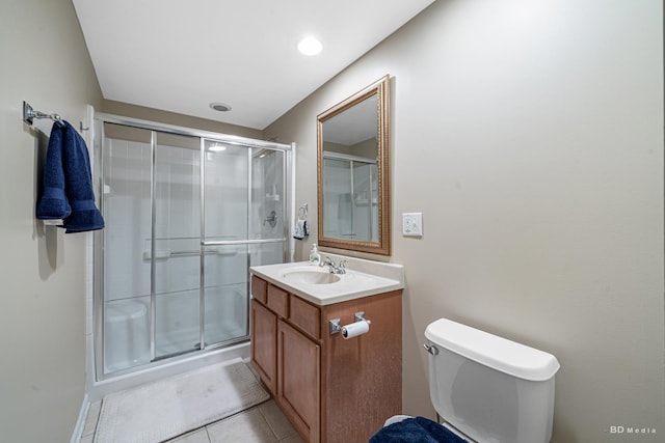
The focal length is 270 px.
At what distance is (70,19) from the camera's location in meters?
1.33

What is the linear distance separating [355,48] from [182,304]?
97.1 inches

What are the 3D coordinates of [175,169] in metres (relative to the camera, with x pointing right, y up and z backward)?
(-1.40, 0.46, -2.36)

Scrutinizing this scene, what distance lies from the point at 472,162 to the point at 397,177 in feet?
1.40

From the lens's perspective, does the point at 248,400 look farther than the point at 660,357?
Yes

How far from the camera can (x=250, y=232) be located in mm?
2609

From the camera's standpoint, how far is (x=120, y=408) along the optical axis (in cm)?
170

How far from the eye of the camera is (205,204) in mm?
2408

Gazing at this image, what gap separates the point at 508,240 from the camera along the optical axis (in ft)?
3.50

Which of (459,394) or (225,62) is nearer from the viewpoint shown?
(459,394)

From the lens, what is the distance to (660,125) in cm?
41

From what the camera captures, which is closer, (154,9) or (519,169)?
(519,169)

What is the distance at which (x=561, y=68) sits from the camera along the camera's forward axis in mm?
925

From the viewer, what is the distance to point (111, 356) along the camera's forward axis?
2029mm

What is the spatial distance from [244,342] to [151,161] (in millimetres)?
1779

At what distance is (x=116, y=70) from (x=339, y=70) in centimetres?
163

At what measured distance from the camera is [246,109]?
2.64 m

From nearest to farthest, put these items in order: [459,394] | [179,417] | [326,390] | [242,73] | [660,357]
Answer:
[660,357], [459,394], [326,390], [179,417], [242,73]

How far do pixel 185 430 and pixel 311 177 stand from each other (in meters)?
1.90

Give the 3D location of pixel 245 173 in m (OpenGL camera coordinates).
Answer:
(-0.85, 0.47, -2.60)

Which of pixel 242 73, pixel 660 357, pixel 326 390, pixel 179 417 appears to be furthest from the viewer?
pixel 242 73

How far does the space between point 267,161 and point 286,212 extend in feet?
1.81

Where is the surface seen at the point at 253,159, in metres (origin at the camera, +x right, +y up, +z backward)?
(-0.78, 0.62, -2.62)
